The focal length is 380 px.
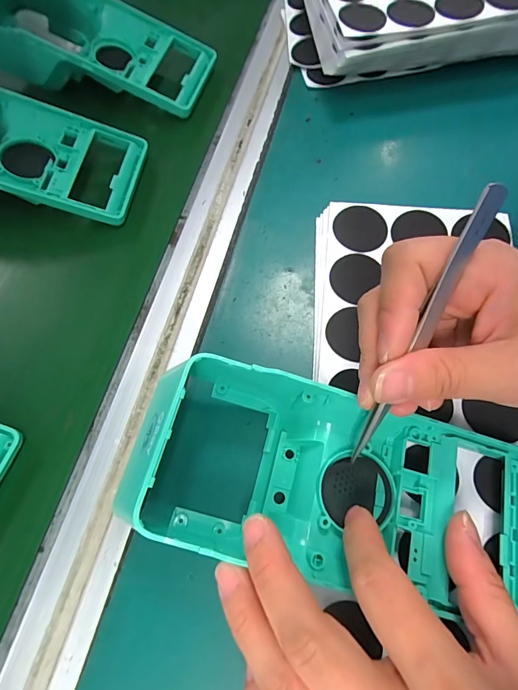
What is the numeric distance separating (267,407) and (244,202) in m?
0.156

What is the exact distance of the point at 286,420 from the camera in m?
0.204

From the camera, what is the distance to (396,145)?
30.1cm

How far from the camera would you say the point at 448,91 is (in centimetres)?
33.4

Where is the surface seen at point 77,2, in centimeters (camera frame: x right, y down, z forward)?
(-15.4, -29.1, 34.0)

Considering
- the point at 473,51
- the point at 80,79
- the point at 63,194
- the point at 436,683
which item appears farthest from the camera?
the point at 80,79

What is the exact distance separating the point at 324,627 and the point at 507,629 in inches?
2.87

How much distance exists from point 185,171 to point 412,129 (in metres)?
0.185

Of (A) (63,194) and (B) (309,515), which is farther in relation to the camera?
(A) (63,194)

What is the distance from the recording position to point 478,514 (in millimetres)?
182

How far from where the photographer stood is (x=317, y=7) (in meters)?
0.325

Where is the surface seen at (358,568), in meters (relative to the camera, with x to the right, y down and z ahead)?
(0.036, 0.080, 0.133)

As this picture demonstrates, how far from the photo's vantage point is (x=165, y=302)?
9.93 inches

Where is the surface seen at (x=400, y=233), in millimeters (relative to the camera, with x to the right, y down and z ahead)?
(95, -75, 260)

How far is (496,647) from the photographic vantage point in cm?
13.0

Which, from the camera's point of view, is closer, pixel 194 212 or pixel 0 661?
pixel 0 661

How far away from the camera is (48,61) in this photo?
1.030ft

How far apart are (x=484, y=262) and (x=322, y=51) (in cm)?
28.9

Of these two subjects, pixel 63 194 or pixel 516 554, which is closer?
pixel 516 554

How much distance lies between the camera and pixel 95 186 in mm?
301

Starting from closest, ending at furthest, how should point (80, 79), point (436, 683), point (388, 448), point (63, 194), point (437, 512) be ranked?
1. point (436, 683)
2. point (437, 512)
3. point (388, 448)
4. point (63, 194)
5. point (80, 79)

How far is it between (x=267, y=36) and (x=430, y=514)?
1.390 ft

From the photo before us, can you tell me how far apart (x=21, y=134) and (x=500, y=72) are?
40.0 cm
